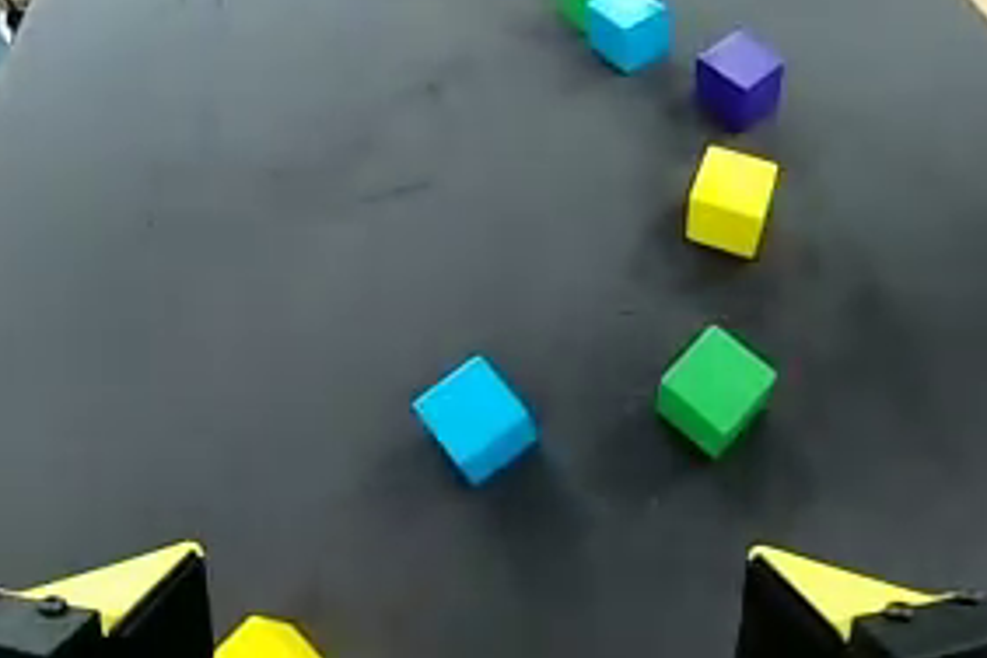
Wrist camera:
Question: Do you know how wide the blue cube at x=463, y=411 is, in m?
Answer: 0.032

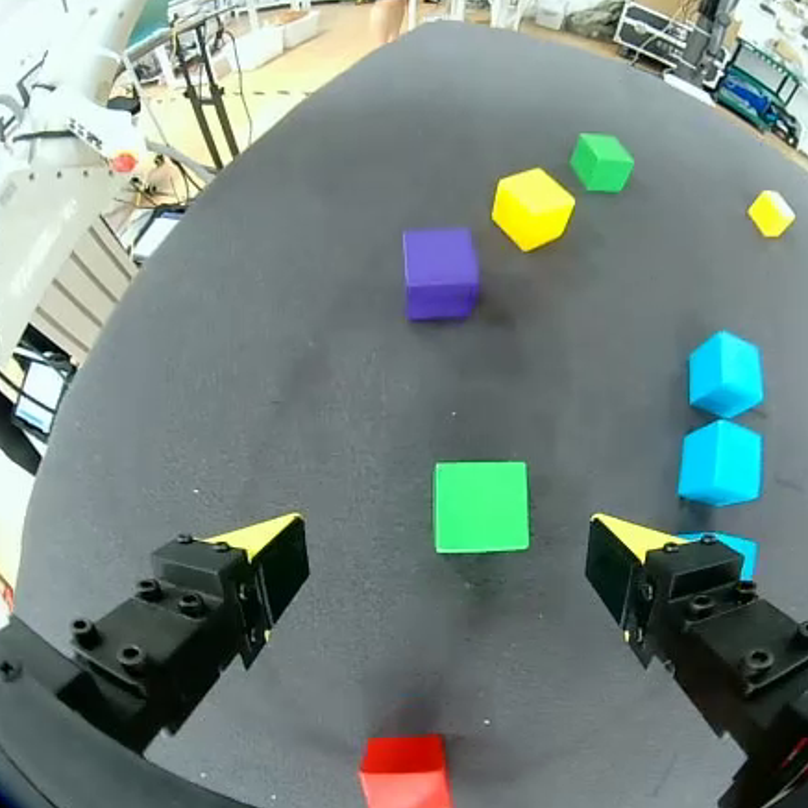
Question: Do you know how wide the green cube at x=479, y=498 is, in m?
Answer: 0.029

